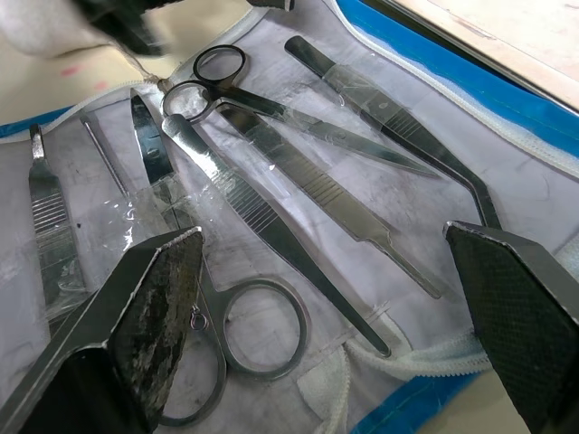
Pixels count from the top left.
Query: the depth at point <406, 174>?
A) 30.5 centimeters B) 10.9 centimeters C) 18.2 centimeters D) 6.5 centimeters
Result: B
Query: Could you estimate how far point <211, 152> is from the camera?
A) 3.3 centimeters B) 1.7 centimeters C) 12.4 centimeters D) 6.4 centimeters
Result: C
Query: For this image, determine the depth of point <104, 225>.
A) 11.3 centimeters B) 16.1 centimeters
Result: A
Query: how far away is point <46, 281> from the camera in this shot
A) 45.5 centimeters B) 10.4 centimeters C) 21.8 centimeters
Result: B
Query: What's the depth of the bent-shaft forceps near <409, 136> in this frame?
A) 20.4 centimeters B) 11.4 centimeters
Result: B
